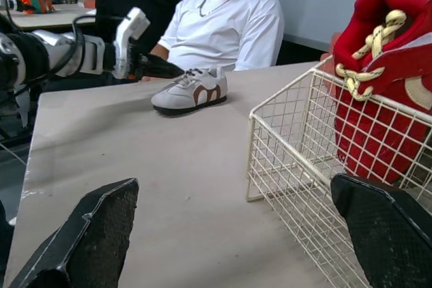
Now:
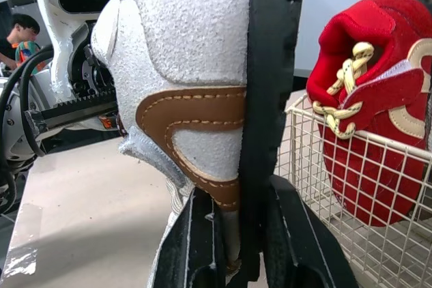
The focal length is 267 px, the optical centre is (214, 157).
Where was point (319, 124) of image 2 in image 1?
[338, 87]
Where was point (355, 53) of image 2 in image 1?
[387, 20]
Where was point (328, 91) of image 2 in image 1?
[353, 56]
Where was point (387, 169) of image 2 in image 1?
[393, 131]
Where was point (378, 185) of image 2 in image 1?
[382, 145]
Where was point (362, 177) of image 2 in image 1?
[368, 137]
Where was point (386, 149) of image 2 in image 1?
[397, 113]
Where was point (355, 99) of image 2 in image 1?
[379, 64]
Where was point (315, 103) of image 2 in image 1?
[339, 65]
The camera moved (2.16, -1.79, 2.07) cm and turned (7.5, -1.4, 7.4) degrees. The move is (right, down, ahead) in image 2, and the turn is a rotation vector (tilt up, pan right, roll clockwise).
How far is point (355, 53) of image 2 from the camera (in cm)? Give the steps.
Match in image 1: (387, 20)
Lens distortion: too large to triangulate
Estimated depth ≈ 15.5 cm
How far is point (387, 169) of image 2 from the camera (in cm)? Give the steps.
Match in image 1: (393, 131)
Lens distortion: too large to triangulate
Estimated depth ≈ 15.5 cm
